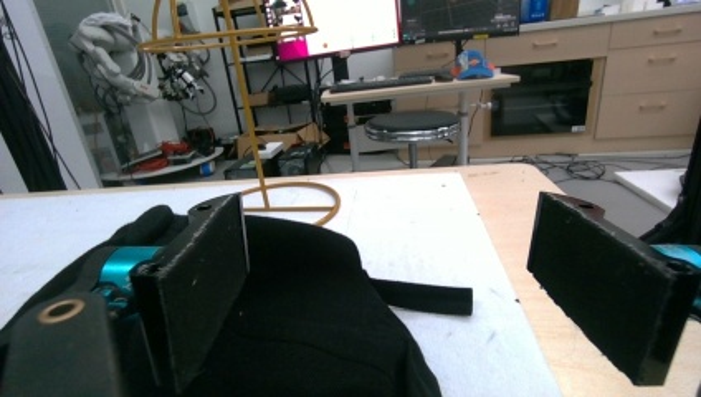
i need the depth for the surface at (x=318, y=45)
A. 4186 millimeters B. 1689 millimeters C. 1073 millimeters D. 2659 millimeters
B. 1689 millimeters
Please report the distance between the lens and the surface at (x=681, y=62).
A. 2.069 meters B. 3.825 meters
A. 2.069 meters
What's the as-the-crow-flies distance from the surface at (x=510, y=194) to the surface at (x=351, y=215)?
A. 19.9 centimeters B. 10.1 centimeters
A. 19.9 centimeters
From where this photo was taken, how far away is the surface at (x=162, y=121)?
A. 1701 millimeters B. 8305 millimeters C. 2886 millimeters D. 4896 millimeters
C. 2886 millimeters
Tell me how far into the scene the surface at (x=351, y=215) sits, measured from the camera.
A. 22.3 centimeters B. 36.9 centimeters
B. 36.9 centimeters
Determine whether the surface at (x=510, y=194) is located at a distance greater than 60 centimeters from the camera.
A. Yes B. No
B. No
